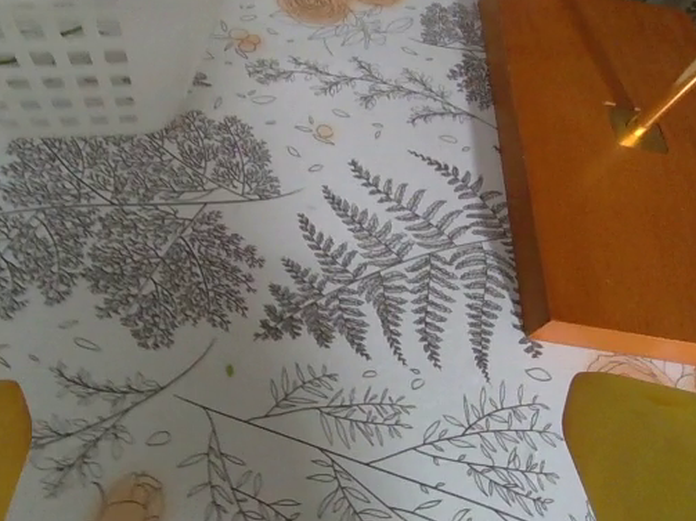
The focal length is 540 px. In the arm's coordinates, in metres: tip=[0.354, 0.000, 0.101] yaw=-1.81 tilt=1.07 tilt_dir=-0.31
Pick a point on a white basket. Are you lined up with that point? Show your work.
White basket: at (14, 35)
Where the gripper would land if it went straight down: (257, 483)
Offset right in the image ≈ -0.076 m
Offset up in the image ≈ 0.098 m
Image right, in the arm's axes = (cos(yaw), sin(yaw)) = (cos(-1.81), sin(-1.81)) = (-0.237, -0.972)
Image up, in the arm's axes = (-sin(yaw), cos(yaw)) = (0.972, -0.237)
Move = offset right · image right + offset up · image up = -0.076 · (-0.237, -0.972) + 0.098 · (0.972, -0.237) = (0.113, 0.051) m
Goal = tip + move = (0.354, 0.000) + (0.113, 0.051) = (0.467, 0.051) m
Length of the move = √(0.113² + 0.051²) = 0.124 m
Lined up (within 0.02 m)? 0.124 ≥ 0.02, so no
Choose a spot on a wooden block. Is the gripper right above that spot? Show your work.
Wooden block: at (620, 227)
Where the gripper would land if it went straight down: (257, 483)
Offset right in the image ≈ 0.142 m
Offset up in the image ≈ 0.090 m
Image right, in the arm's axes = (cos(yaw), sin(yaw)) = (cos(-1.81), sin(-1.81)) = (-0.237, -0.972)
Image up, in the arm's axes = (-sin(yaw), cos(yaw)) = (0.972, -0.237)
Move = offset right · image right + offset up · image up = 0.142 · (-0.237, -0.972) + 0.090 · (0.972, -0.237) = (0.054, -0.159) m
Goal = tip + move = (0.354, 0.000) + (0.054, -0.159) = (0.408, -0.159) m
Length of the move = √(0.054² + (-0.159)²) = 0.168 m
Lined up (within 0.02 m)? 0.168 ≥ 0.02, so no
